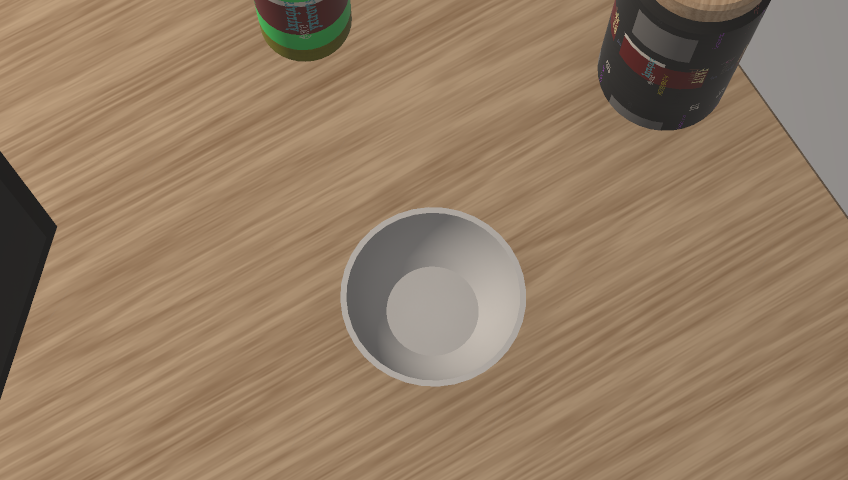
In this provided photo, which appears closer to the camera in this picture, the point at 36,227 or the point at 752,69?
the point at 36,227

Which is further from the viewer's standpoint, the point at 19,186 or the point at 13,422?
the point at 13,422

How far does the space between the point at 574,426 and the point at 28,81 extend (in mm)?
346

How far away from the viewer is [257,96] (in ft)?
2.565

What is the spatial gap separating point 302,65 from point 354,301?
14.4 centimetres

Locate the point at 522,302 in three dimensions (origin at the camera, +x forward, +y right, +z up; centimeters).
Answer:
(71.2, 4.9, -3.1)

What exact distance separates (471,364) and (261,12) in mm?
213

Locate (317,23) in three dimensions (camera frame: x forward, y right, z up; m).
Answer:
(0.748, -0.055, 0.112)

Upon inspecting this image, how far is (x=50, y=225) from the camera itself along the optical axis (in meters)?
0.656

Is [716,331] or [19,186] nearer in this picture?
[19,186]

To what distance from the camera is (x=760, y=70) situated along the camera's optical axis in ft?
4.996

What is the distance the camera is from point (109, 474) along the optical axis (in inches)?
28.33

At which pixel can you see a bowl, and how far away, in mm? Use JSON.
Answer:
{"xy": [433, 296], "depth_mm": 744}

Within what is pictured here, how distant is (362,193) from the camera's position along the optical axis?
0.765 meters

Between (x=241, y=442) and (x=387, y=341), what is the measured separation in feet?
0.292

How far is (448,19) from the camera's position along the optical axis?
2.613ft

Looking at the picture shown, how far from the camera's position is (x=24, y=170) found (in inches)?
30.24

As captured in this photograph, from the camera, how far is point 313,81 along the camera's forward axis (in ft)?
2.574
